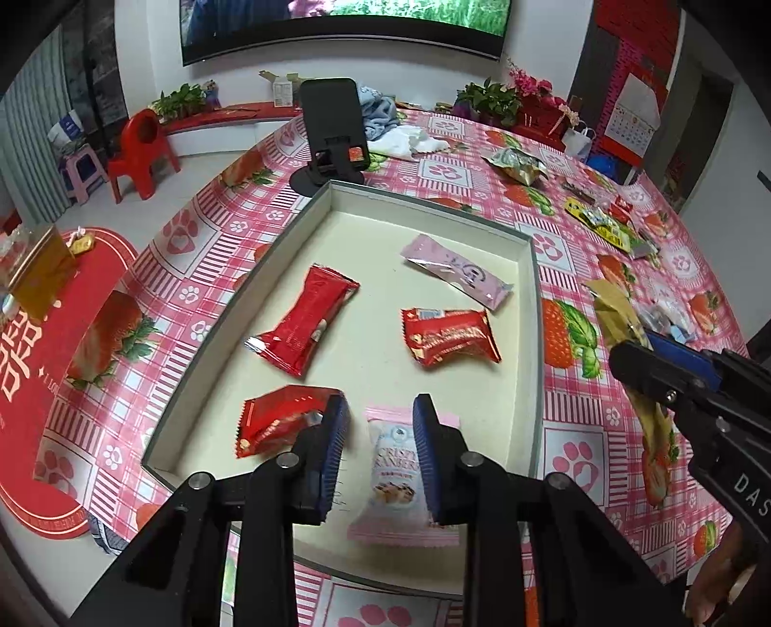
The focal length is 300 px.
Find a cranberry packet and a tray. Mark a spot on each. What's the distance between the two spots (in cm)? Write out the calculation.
Cranberry packet: pixel (424, 251), depth ≈ 24.6 cm
Tray: pixel (354, 229), depth ≈ 27.6 cm
Offset in the image plane ≈ 6.9 cm
Depth offset = 27.6 - 24.6 = 3.0 cm
Distance = √(offset in the image plane² + depth offset²) = √(6.9² + 3.0²) = 7.5 cm
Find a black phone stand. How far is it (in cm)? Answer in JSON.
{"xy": [330, 101], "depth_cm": 23.9}
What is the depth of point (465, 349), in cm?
19.1
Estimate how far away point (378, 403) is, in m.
0.183
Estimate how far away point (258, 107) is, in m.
1.272
